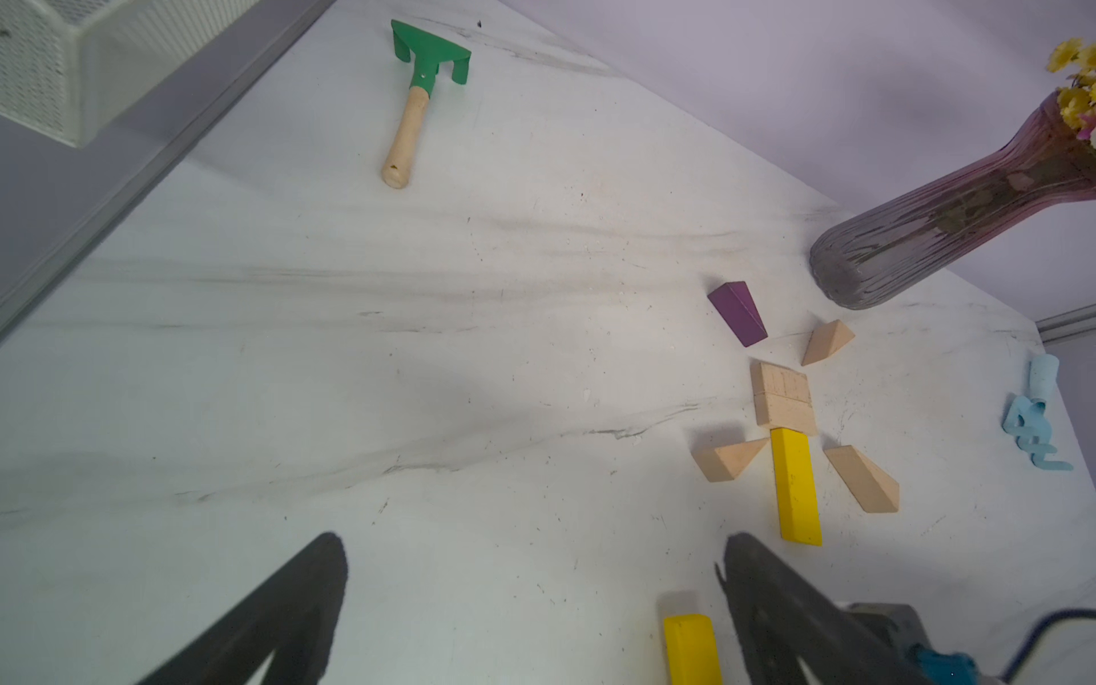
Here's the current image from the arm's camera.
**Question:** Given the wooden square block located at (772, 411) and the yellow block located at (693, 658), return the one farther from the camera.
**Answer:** The wooden square block.

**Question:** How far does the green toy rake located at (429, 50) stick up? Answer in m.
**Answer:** 0.036m.

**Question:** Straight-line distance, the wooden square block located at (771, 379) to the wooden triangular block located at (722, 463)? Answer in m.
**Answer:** 0.116m.

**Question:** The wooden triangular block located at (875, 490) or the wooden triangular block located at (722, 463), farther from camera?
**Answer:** The wooden triangular block located at (875, 490).

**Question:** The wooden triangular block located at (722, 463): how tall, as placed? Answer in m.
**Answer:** 0.027m.

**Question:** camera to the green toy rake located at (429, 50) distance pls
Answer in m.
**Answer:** 0.345m.

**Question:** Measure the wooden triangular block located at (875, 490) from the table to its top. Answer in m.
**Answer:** 0.027m.

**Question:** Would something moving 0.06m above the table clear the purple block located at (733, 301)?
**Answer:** Yes.

